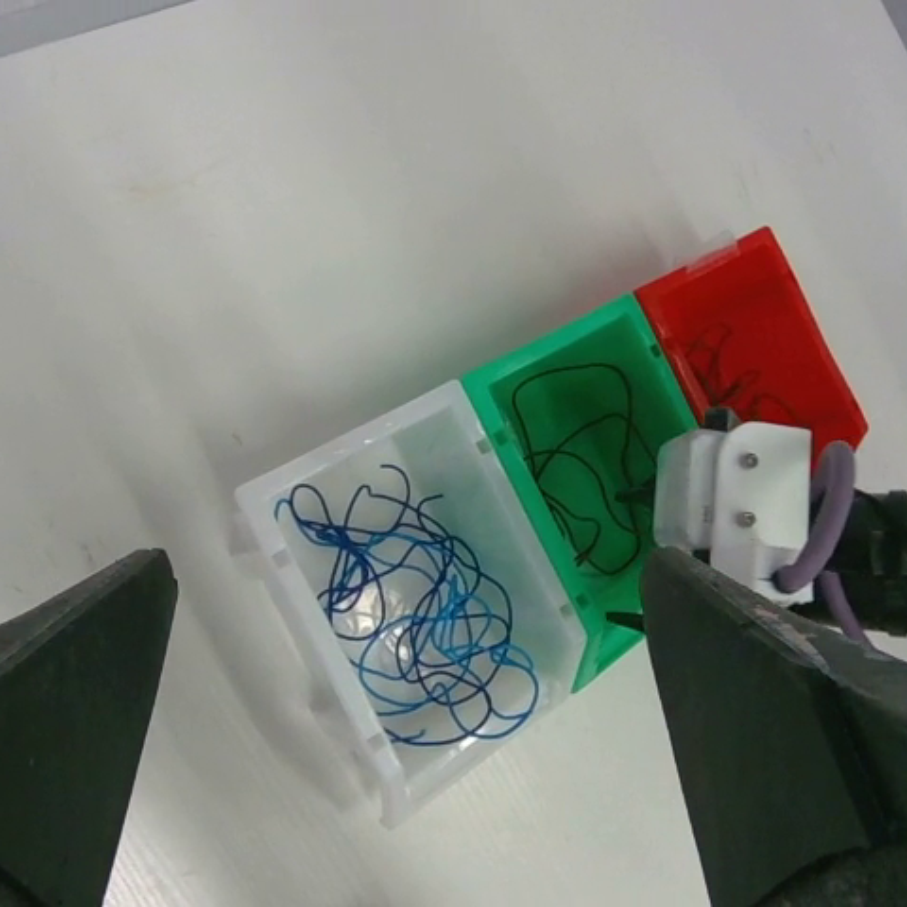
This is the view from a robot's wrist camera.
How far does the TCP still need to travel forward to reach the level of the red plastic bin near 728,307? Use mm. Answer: 326
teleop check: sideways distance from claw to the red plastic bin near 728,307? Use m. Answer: right: 0.206
